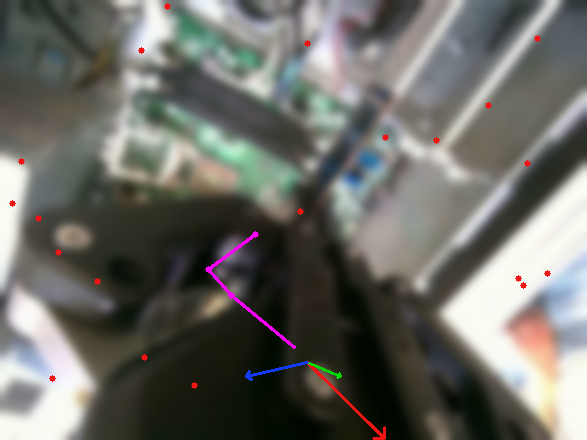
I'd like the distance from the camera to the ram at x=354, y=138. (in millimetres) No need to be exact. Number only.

141

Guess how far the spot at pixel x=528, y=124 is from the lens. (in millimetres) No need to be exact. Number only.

238

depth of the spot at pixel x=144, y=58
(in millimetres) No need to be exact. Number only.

305

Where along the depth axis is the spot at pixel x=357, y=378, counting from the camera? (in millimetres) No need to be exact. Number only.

76

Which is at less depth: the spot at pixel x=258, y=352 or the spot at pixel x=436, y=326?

spot at pixel x=258, y=352

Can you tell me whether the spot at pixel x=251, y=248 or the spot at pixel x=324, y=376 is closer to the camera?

spot at pixel x=324, y=376

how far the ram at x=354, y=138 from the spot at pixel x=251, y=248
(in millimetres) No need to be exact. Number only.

64

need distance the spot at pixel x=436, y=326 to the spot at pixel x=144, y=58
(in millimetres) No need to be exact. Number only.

310

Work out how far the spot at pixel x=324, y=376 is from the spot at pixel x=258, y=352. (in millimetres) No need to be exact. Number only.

14

